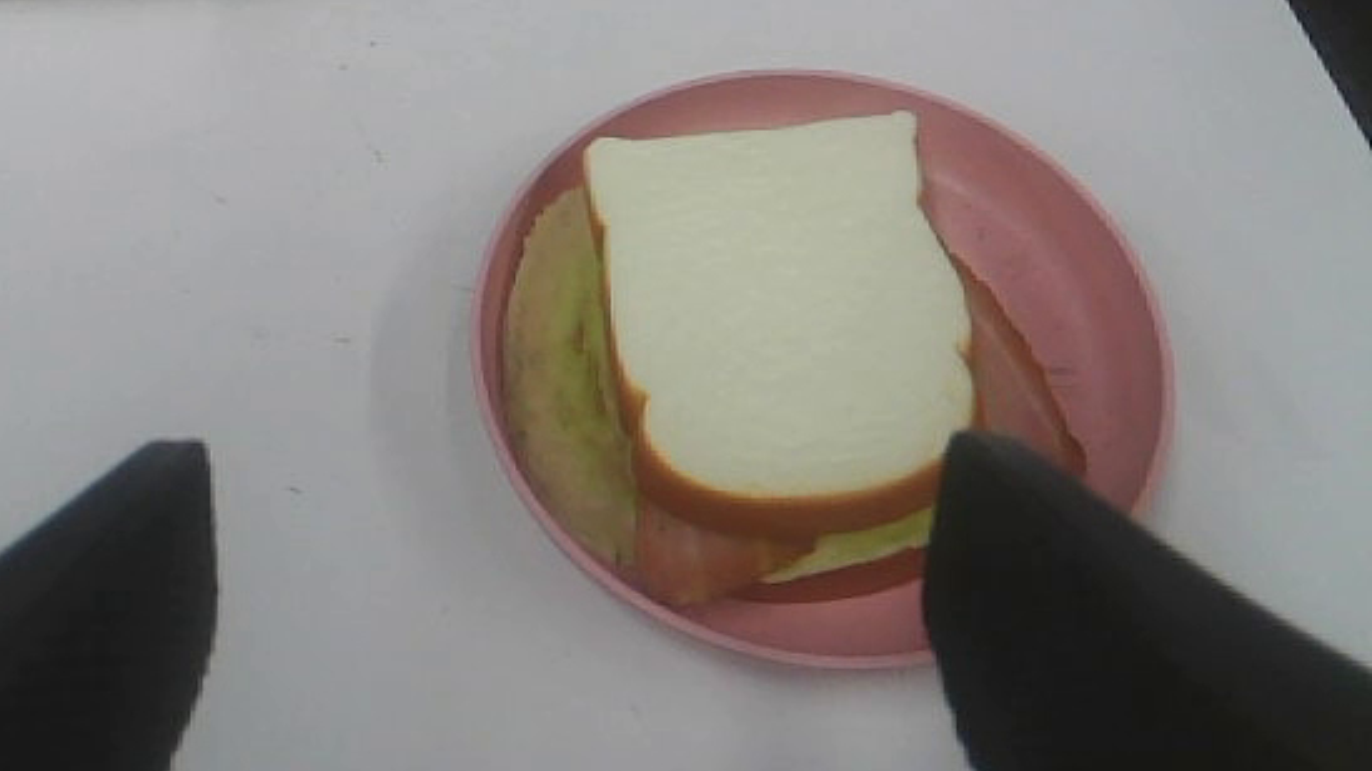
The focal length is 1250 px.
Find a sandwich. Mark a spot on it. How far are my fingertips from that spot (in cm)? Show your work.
Where the fingertips would meet: pixel (573, 526), depth ≈ 12.0 cm
Sandwich: pixel (752, 349), depth ≈ 35.1 cm
Forward = object depth − fingertip depth = 35.1 − 12.0 = 23.1 cm
Right of the fingertips ≈ 5.1 cm
Down from the fingertips ≈ 1.0 cm
Total distance = √(forward² + right² + down²) = √(23.1² + 5.1² + 1.0²) = 23.7 cm
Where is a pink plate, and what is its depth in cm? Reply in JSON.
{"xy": [1007, 211], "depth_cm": 42.6}
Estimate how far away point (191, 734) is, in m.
0.345
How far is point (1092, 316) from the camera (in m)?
0.403
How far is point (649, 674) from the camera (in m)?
0.350
